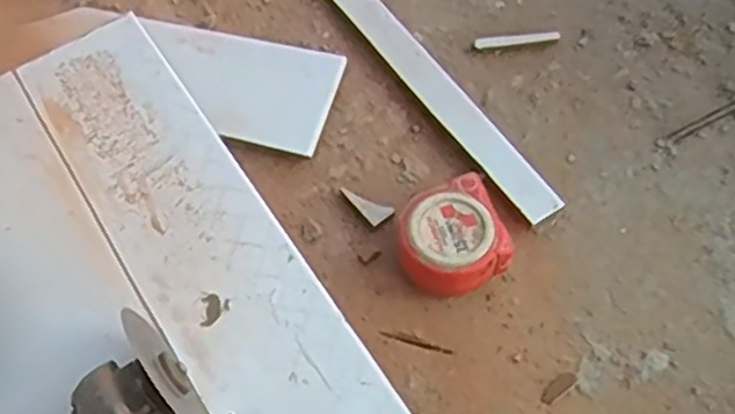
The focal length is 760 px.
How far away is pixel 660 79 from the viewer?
0.620 meters

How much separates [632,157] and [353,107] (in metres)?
0.225

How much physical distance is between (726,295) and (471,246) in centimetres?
18.6

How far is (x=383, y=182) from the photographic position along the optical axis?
59.5cm

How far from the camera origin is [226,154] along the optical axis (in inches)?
22.73

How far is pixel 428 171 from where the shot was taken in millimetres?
595

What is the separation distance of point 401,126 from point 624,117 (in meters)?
0.178

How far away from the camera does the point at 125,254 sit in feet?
1.783

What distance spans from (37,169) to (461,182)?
1.069 feet

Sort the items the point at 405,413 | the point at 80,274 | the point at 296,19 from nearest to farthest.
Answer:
the point at 405,413 < the point at 80,274 < the point at 296,19

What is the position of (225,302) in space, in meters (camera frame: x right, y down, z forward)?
(-0.099, 0.066, 0.526)

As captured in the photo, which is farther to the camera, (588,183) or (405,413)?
(588,183)

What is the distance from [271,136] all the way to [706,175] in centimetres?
33.8

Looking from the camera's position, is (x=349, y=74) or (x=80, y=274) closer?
(x=80, y=274)

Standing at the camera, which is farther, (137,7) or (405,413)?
(137,7)

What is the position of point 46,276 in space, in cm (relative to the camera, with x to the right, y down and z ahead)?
(-22.9, 5.0, 54.0)

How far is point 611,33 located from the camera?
64.6 centimetres

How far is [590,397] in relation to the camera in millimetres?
508

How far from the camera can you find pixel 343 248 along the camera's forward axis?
0.570 meters

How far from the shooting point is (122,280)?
534mm

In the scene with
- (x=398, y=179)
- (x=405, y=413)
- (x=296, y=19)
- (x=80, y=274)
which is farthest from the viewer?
(x=296, y=19)

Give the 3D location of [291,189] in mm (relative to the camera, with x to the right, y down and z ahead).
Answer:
(-60, -14, 598)

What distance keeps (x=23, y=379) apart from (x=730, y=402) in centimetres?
47.1
